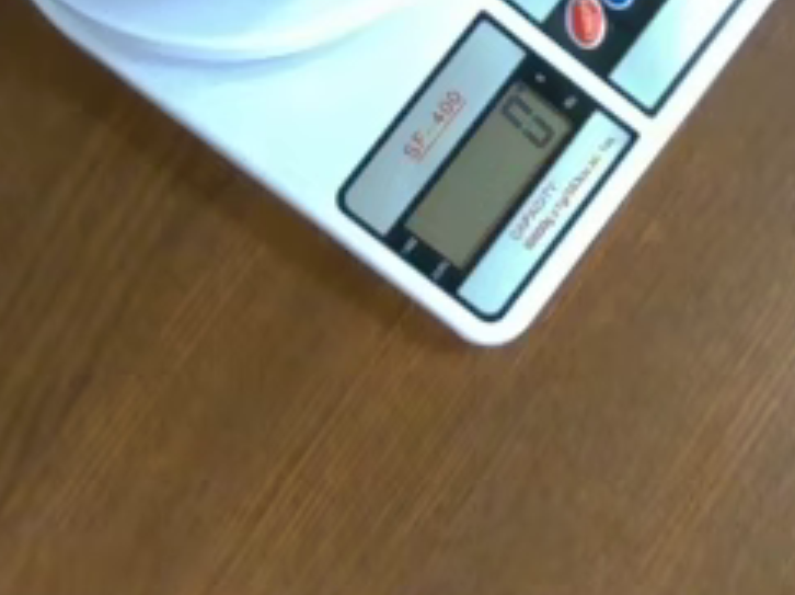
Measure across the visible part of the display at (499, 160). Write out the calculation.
Physical size ≈ 5.1 cm
Endpoints: (432, 249), (544, 102)
Size in pixels = √((544 − 432)² + (249 − 102)²) = 185 px
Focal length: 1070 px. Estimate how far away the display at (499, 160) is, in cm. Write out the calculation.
Distance = focal length × physical size ÷ size in pixels = 1070 × 5.1 ÷ 185 = 29.5 cm
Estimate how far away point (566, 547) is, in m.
0.299
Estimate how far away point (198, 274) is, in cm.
30.6
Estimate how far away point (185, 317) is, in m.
0.305
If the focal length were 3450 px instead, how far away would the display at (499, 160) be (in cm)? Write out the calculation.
Distance = focal length × physical size ÷ size in pixels = 3450 × 5.1 ÷ 185 = 95.1 cm
